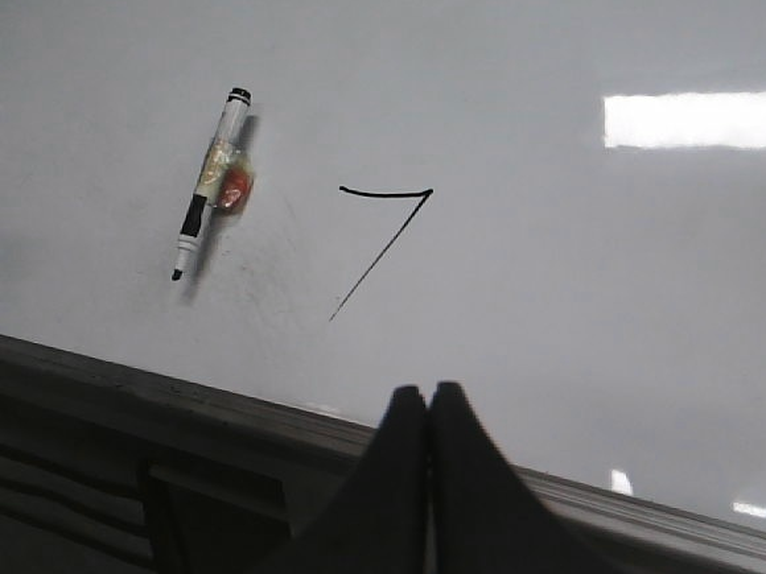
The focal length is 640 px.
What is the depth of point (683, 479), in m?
0.298
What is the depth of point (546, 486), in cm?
31.8
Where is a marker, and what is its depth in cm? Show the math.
Position in the image: (233, 118)
Edge pixels: (173, 280), (244, 88)
Size in the image = √((244 − 173)² + (280 − 88)²) = 205 px
Actual size ≈ 13.8 cm
Distance = focal length × actual size / size in the image = 640 × 13.8 / 205 = 43.1 cm
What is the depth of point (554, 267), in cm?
35.0
